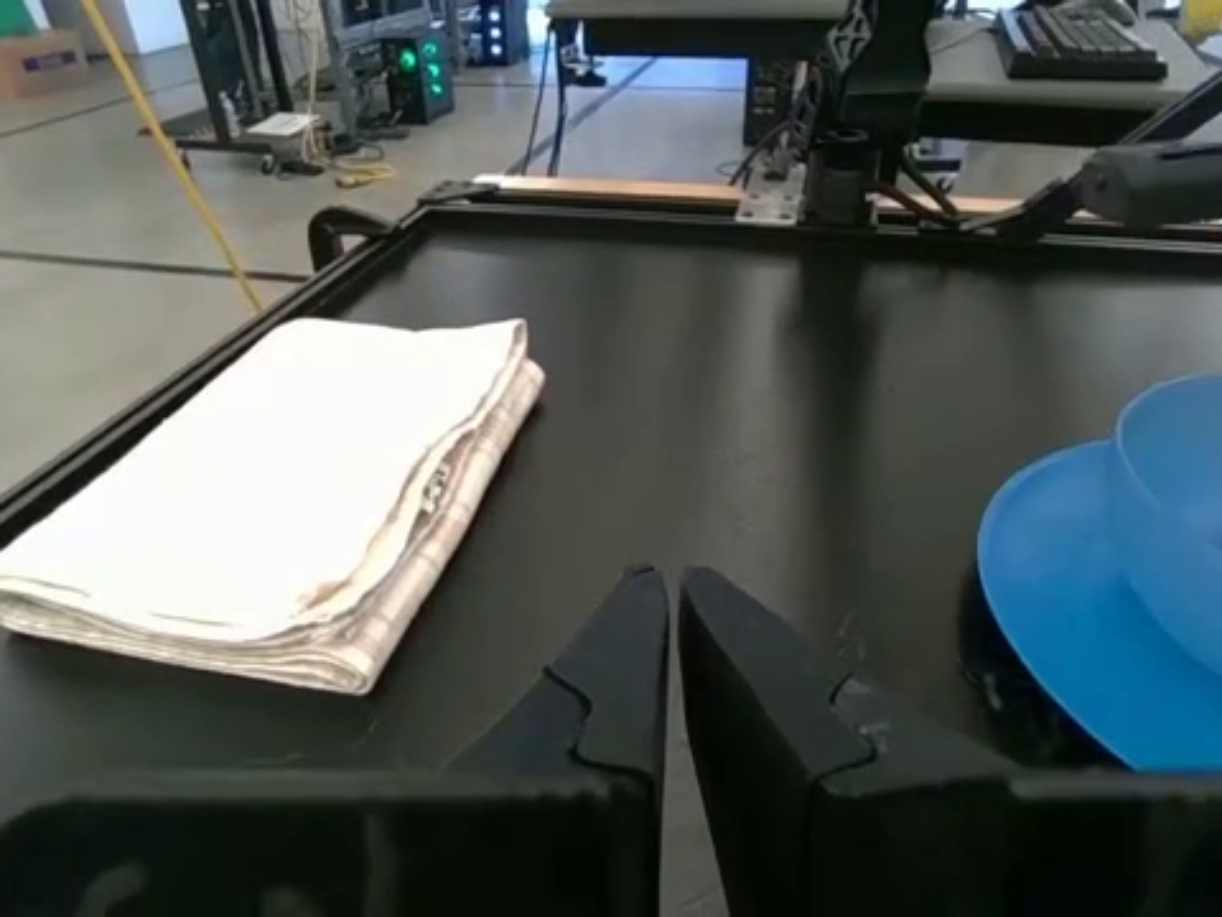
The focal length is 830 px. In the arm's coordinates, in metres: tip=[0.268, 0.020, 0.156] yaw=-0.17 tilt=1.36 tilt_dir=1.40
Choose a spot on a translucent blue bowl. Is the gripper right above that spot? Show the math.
Translucent blue bowl: at (1200, 457)
Going straight down, the gripper lands: below the picture
Error right in the picture ≈ 0.247 m
Error up in the picture ≈ 0.218 m
Picture right, in the arm's axes = (cos(yaw), sin(yaw)) = (cos(-0.17), sin(-0.17)) = (0.986, -0.169)
Picture up, in the arm's axes = (-sin(yaw), cos(yaw)) = (0.169, 0.986)
Move = error right × picture right + error up × picture up = 0.247 × (0.986, -0.169) + 0.218 × (0.169, 0.986) = (0.280, 0.173) m
New position = tip + move = (0.268, 0.020) + (0.280, 0.173) = (0.548, 0.193) m
Length of the move = √(0.280² + 0.173²) = 0.329 m
Lined up (within 0.02 m)? 0.329 ≥ 0.02, so no
